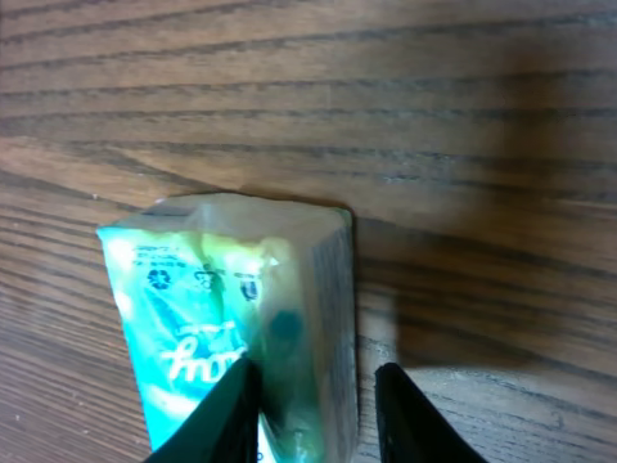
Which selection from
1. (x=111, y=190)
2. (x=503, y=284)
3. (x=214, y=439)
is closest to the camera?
(x=214, y=439)

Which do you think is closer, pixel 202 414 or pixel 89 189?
pixel 202 414

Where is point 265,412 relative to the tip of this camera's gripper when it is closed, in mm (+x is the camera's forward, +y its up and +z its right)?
(-5, -4, -14)

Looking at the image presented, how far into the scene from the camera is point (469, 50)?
7.5 centimetres

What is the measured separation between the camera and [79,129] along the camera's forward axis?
0.383 feet

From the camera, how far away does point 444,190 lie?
8.5 cm

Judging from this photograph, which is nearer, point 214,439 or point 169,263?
point 214,439

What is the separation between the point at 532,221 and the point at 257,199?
0.060 metres

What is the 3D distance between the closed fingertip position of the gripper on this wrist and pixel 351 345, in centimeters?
1.0

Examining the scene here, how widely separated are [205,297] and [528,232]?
0.067 meters

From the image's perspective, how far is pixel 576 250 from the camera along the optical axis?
3.09 inches

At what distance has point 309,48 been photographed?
0.086m

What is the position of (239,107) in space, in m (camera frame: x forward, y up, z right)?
(0.096, 0.028, -0.016)

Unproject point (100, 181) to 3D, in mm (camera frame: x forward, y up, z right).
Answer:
(120, 14, -58)

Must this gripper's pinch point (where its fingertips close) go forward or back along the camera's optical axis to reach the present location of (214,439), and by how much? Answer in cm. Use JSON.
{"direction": "back", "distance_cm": 3.3}

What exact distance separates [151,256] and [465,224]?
0.218ft

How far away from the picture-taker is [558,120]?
0.239ft

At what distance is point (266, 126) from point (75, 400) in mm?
133

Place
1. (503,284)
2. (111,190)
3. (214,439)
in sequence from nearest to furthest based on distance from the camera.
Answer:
(214,439)
(503,284)
(111,190)

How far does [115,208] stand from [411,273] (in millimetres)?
84

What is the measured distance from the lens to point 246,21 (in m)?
0.089

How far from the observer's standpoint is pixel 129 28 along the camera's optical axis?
0.101 meters

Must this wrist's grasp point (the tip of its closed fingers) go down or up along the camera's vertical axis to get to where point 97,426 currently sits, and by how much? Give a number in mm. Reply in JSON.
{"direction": "down", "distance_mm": 39}

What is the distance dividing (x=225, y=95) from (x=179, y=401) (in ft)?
0.236

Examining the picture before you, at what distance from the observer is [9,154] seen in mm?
130

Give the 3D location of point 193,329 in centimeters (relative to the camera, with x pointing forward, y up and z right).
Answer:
(9.1, -2.1, -2.4)

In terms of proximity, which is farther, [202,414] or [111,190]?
[111,190]
